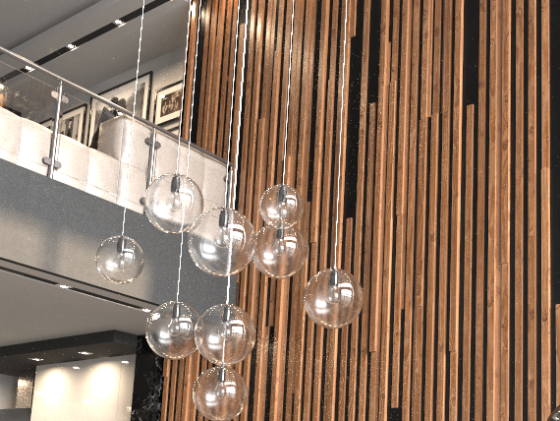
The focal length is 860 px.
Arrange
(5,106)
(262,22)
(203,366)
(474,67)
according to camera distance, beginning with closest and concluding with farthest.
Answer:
(5,106)
(474,67)
(203,366)
(262,22)

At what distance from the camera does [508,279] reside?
5.25 metres

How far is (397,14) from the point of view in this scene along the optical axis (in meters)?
6.49

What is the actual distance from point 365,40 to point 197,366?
2763mm

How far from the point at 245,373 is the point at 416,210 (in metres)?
1.75

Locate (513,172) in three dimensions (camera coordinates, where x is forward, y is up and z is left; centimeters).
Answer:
(549, 22, -145)

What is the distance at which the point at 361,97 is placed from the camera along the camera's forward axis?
6468 mm

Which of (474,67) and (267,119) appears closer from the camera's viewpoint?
(474,67)

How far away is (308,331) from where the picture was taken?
611cm

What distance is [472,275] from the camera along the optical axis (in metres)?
5.43

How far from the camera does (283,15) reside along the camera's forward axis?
731cm

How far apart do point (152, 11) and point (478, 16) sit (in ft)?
11.3

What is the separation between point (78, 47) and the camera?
902 cm

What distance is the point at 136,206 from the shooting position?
20.4 feet

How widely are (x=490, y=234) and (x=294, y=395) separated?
70.3 inches

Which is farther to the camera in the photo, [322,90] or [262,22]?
[262,22]

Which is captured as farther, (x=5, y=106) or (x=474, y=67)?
(x=474, y=67)

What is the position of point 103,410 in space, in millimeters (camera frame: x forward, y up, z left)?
(7432, -1761, 1567)

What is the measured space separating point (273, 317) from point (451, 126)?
1.84 metres

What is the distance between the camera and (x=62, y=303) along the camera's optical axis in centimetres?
617

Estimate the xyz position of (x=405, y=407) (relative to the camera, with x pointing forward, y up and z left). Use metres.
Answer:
(5.41, -1.26, -0.81)

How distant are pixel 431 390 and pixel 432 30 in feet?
8.26

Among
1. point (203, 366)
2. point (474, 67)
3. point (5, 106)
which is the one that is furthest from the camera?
point (203, 366)
